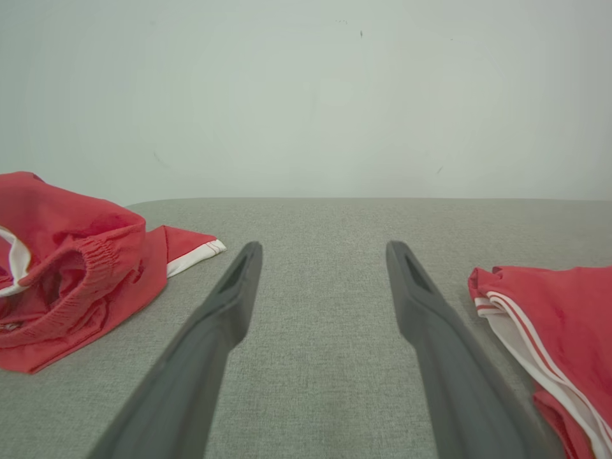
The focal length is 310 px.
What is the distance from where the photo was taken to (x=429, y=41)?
53.1cm

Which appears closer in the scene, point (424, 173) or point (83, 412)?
point (83, 412)

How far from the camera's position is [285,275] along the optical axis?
0.297m

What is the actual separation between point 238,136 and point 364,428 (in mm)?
552

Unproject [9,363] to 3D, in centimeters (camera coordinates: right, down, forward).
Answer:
(-22.0, 9.9, 22.1)

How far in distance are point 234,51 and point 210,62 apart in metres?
0.048

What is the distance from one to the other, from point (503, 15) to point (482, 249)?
1.499 ft

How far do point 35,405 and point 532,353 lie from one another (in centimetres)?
34.1

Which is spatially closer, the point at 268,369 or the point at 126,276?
the point at 268,369

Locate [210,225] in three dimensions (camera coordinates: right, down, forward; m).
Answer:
(-0.121, -0.004, 0.398)

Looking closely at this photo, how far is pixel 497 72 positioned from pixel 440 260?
45.3 cm

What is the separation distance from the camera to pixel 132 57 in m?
0.555

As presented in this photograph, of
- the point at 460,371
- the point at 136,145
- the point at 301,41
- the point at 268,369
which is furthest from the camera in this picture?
the point at 136,145

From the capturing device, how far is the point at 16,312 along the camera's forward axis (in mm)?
238

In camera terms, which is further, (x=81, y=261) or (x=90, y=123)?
(x=90, y=123)

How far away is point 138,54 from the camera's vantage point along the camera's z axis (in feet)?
1.816

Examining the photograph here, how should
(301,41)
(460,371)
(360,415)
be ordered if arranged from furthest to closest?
(301,41), (360,415), (460,371)

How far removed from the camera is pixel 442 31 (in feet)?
1.717

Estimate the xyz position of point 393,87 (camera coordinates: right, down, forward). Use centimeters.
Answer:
(16.0, -26.0, 56.4)

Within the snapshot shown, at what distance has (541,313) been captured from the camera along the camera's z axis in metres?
0.219

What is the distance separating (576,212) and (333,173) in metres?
0.412

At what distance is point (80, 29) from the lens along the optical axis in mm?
537

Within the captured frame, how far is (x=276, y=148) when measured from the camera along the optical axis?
0.617m
